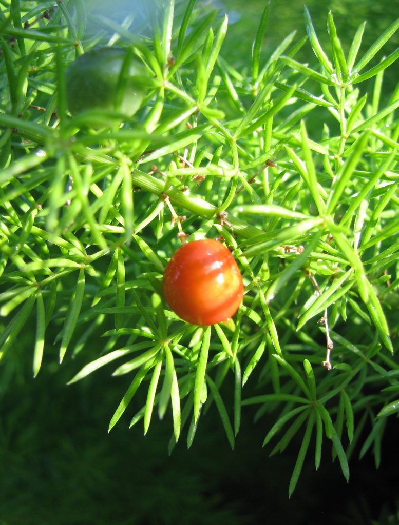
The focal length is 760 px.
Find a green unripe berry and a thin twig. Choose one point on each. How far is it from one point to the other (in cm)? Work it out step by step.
Green unripe berry: pixel (105, 82), depth ~ 8.1 cm
Thin twig: pixel (325, 323), depth ~ 9.7 cm
Offset across the image ~ 3.8 cm
Depth offset = 9.7 - 8.1 = 1.6 cm
Total distance = sqrt(offset across the image**2 + depth offset**2) = sqrt(3.8**2 + 1.6**2) = 4.1 cm
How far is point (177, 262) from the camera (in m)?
0.09
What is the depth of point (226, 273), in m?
0.09
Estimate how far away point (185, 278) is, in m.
0.08
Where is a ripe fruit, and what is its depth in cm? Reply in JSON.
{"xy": [203, 283], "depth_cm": 8.4}
